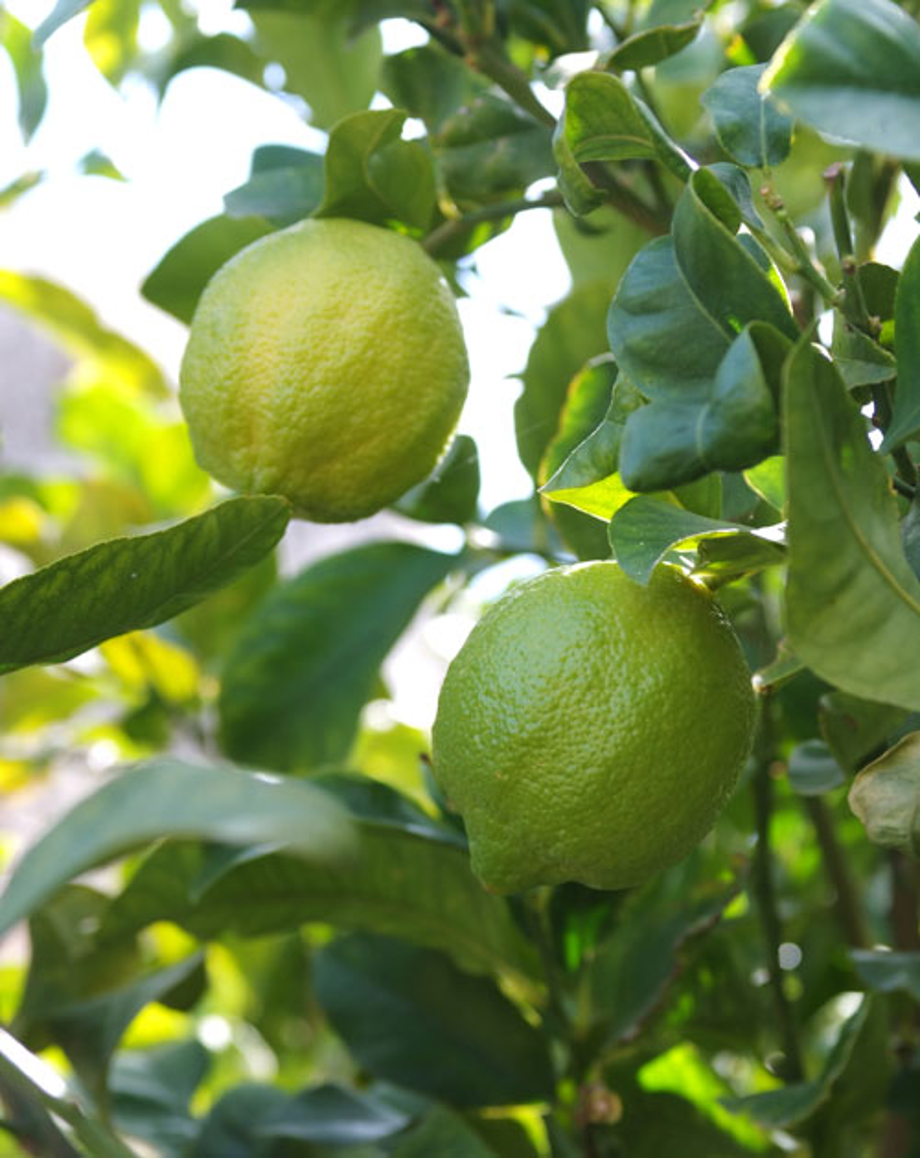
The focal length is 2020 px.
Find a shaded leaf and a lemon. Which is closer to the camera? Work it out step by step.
Shaded leaf: at (429, 1024), depth ≈ 56.5 cm
Lemon: at (591, 728), depth ≈ 40.7 cm
Compare the depths: 40.7 < 56.5
Answer: lemon
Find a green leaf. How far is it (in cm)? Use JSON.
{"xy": [332, 893], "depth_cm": 53.1}
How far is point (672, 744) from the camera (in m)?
0.407
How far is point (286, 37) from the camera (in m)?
0.590
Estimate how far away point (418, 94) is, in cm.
54.5
